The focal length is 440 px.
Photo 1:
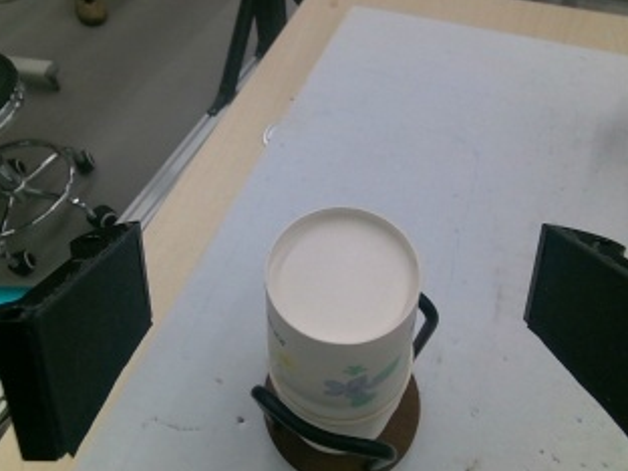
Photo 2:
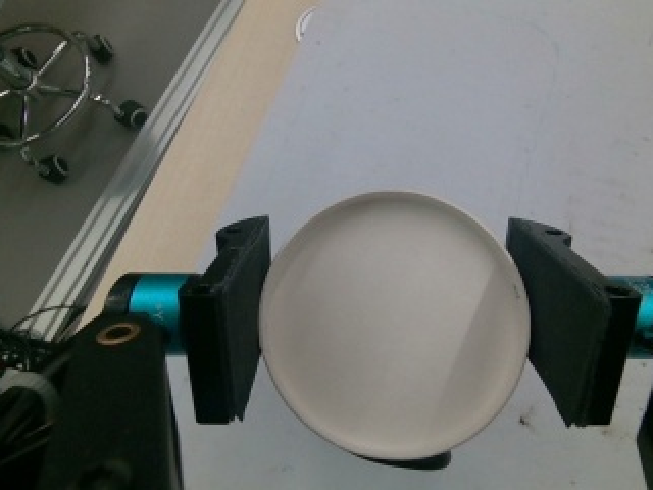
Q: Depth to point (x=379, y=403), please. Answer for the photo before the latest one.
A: Roughly 7.3 inches from the viewpoint.
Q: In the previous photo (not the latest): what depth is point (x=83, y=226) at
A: Depth: 46.3 inches.
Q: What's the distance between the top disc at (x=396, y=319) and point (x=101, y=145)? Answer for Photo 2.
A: About 48.6 inches.
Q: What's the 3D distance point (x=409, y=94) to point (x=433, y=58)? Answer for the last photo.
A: The distance is about 1.5 inches.
